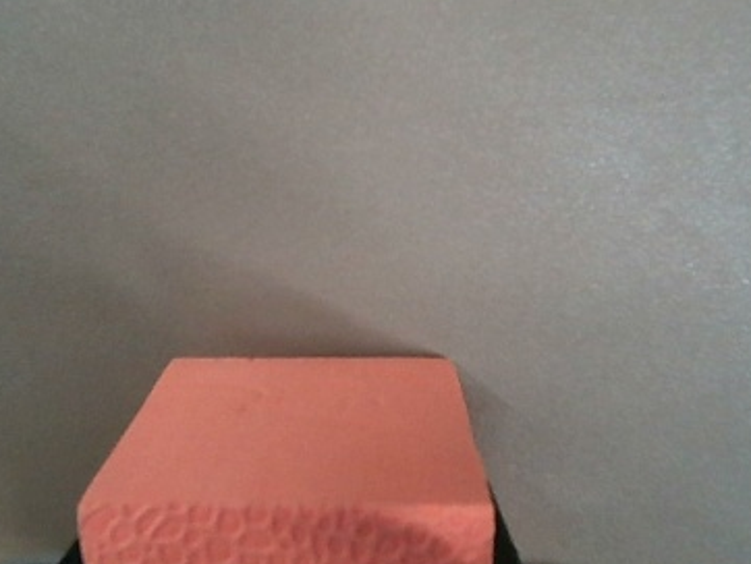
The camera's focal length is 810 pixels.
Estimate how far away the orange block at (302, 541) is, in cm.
11.4
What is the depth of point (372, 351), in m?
0.17
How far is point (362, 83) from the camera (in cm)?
15.9
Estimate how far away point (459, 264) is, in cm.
16.5
